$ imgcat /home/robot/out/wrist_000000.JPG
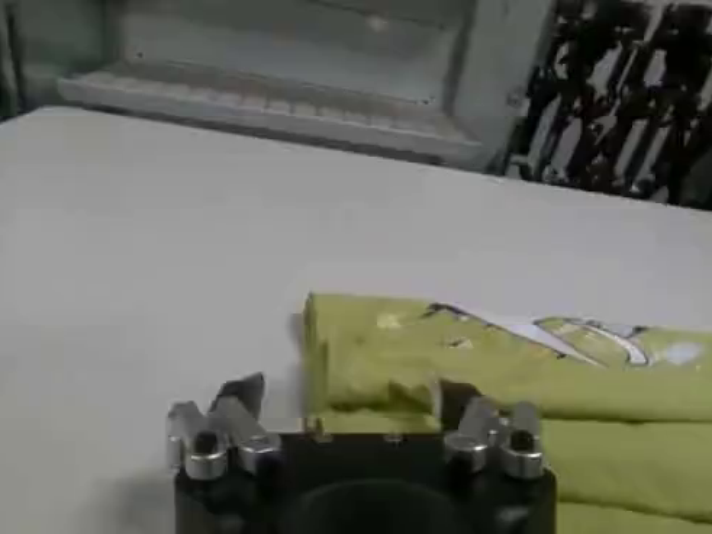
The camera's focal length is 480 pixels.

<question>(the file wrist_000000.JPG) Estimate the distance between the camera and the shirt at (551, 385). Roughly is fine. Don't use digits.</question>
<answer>Two hundred sixty-seven millimetres</answer>
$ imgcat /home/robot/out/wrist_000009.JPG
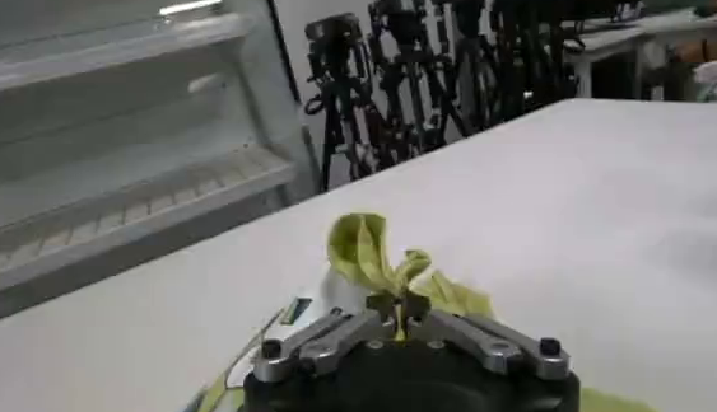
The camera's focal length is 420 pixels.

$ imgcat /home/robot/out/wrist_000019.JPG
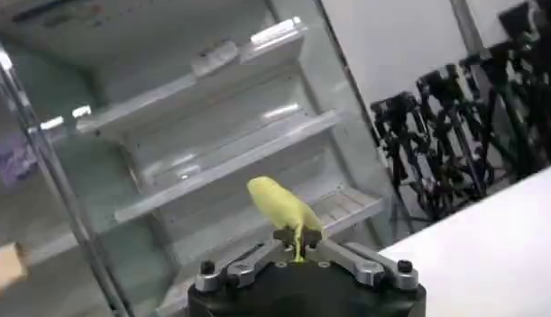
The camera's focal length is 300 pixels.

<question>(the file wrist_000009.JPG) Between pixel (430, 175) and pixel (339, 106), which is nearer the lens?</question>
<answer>Pixel (430, 175)</answer>
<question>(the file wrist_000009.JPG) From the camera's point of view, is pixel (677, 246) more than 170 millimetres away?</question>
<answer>Yes</answer>
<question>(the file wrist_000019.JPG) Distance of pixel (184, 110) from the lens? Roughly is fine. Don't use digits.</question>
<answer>One thousand four hundred twelve millimetres</answer>
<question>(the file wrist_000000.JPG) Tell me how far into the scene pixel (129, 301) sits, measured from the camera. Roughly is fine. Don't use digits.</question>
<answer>Two hundred sixty-five millimetres</answer>
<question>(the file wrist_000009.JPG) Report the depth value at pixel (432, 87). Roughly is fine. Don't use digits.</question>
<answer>One thousand four hundred seventy-one millimetres</answer>
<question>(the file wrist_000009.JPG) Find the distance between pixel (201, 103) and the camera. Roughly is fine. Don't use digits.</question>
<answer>One thousand two hundred ninety millimetres</answer>
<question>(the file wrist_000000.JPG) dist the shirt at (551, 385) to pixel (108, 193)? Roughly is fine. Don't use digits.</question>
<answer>Three hundred fifty-five millimetres</answer>
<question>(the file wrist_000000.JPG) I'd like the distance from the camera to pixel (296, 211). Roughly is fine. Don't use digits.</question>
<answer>Four hundred twenty-two millimetres</answer>
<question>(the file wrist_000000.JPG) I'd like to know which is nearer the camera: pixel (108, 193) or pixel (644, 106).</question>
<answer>Pixel (108, 193)</answer>
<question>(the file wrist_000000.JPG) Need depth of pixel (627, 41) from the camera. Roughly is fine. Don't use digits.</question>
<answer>One thousand forty-seven millimetres</answer>
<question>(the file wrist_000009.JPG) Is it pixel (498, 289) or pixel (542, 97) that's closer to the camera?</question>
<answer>Pixel (498, 289)</answer>
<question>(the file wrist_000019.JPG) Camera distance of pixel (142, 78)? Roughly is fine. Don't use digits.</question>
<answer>One thousand four hundred thirty millimetres</answer>
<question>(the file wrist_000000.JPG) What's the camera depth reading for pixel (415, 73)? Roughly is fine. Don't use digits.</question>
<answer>One thousand three hundred forty-nine millimetres</answer>
